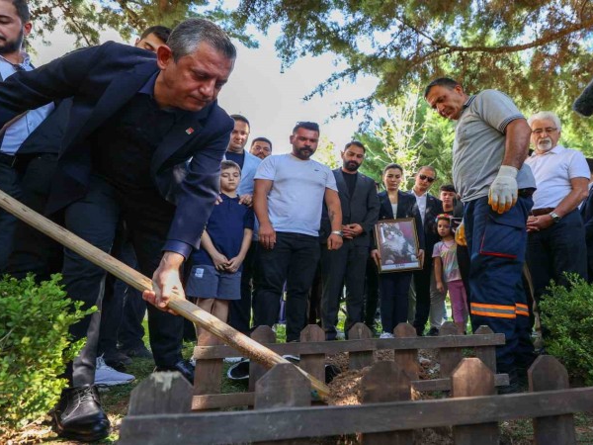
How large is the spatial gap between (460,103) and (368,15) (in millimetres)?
2803

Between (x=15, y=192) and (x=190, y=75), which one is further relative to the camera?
(x=15, y=192)

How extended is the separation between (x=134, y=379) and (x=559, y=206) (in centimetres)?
351

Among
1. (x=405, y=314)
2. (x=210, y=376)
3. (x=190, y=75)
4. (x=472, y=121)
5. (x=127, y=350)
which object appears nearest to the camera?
(x=190, y=75)

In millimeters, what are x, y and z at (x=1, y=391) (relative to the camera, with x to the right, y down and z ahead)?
(-1023, 585, 1996)

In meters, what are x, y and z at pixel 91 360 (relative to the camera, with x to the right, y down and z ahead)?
(-1.00, 0.67, 2.79)

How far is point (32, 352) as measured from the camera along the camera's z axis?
2.09 metres

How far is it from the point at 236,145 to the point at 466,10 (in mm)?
2990

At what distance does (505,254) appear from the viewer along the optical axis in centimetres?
341

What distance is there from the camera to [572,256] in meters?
4.43

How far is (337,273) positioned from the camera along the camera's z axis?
586cm

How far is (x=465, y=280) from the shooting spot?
19.3 feet

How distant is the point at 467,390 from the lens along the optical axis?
190 cm

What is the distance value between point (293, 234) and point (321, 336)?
2.10 m

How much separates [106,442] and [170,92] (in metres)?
1.61

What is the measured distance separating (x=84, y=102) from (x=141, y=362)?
2488 millimetres

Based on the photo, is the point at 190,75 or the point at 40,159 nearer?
the point at 190,75

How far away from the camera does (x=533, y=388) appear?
6.59 ft

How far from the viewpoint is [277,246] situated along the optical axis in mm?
5218

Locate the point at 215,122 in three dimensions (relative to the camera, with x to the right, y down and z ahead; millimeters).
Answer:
(-417, -521, 2932)

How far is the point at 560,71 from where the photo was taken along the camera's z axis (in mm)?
6547

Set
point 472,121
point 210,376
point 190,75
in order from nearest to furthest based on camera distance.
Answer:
point 190,75 → point 210,376 → point 472,121

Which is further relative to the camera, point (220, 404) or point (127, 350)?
point (127, 350)
